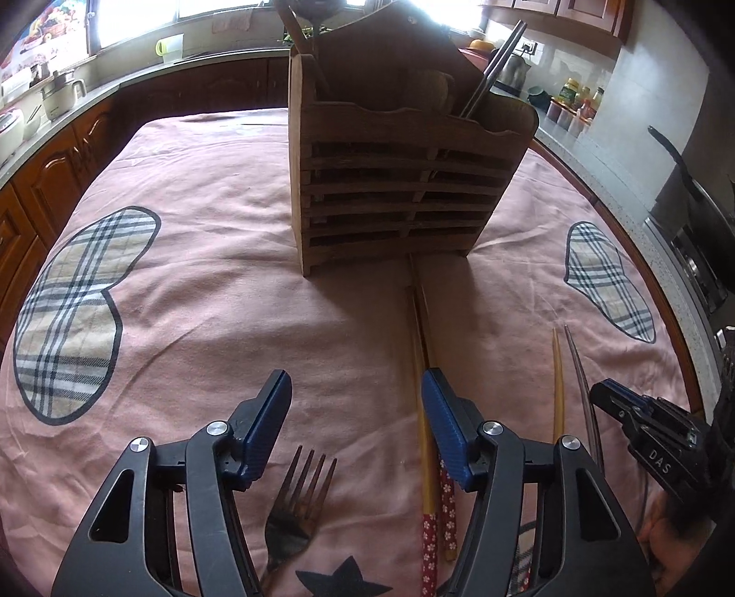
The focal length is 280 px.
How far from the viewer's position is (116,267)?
0.540 ft

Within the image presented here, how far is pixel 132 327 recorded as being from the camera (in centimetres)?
14.1

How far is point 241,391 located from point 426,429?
0.332 feet

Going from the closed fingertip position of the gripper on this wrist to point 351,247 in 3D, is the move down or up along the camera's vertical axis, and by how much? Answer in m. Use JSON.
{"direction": "up", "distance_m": 0.070}

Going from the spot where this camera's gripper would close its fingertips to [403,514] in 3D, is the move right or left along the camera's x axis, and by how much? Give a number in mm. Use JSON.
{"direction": "right", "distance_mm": 25}

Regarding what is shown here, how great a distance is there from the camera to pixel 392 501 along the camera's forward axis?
115 mm

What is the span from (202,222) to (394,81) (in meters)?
0.180

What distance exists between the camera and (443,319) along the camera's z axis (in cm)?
18.2

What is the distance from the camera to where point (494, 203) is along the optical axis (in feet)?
0.592

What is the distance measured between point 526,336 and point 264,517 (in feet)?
0.673

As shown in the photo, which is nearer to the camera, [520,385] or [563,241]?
[520,385]

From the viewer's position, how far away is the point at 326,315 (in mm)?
172

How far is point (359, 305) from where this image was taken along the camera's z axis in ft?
0.588

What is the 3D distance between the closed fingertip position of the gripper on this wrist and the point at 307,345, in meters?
0.040

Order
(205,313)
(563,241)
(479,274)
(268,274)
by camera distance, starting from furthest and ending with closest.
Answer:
(563,241)
(479,274)
(268,274)
(205,313)

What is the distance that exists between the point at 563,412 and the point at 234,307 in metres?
0.235

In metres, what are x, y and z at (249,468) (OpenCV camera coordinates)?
(-0.028, 0.045, 0.064)

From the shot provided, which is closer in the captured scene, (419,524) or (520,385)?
(419,524)

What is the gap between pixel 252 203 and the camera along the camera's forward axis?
0.734 ft

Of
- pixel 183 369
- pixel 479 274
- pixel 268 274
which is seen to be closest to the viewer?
pixel 183 369

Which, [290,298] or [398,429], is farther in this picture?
[290,298]

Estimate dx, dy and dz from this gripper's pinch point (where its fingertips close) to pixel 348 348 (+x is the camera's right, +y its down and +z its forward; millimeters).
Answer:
(-3, -8, 31)

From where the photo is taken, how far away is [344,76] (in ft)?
0.423

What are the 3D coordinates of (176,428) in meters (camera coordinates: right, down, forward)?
(-0.093, 0.066, 0.116)

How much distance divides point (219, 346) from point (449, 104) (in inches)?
7.03

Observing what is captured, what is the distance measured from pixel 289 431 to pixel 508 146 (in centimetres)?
20.6

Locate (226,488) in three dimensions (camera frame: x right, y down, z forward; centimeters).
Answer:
(-3.1, 4.6, 5.3)
